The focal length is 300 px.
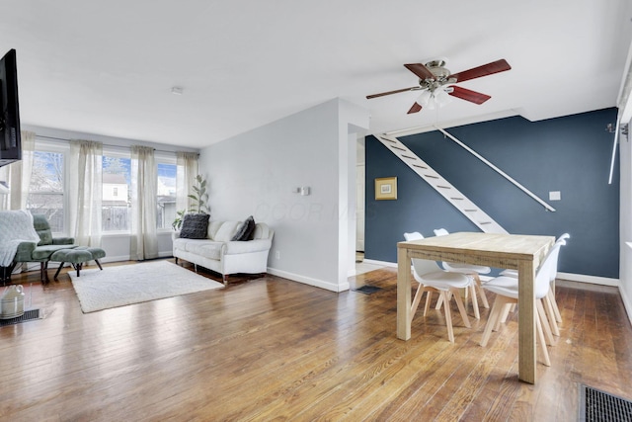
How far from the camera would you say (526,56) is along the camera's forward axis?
2719 mm

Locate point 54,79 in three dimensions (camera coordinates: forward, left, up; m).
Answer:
(3.23, 2.78, 1.40)

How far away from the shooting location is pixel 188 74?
314 cm

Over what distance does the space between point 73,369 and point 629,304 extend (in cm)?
463

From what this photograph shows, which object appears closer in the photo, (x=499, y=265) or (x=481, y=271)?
(x=499, y=265)

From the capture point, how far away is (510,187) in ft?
14.9

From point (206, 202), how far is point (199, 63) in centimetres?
426

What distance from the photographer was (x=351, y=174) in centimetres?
458

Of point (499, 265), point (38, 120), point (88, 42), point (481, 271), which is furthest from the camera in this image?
point (38, 120)

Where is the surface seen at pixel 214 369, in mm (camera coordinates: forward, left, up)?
(1951, 651, -1016)

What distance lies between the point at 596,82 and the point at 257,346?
13.9ft

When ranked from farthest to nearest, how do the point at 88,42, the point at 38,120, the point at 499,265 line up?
the point at 38,120
the point at 88,42
the point at 499,265

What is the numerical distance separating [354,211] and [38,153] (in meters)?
5.50

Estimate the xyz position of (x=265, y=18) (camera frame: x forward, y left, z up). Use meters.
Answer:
(2.20, 0.37, 1.40)

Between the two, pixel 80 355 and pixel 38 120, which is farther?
pixel 38 120

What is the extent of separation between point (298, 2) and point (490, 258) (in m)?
2.15

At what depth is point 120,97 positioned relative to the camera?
12.4 ft

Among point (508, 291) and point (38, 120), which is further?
point (38, 120)

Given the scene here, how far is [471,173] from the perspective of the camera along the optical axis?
4.82 meters

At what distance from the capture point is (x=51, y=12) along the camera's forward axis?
6.95 ft

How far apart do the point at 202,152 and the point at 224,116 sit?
2647 mm

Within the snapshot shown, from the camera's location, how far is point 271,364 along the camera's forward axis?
2.01 metres

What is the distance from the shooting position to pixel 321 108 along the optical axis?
3.98m
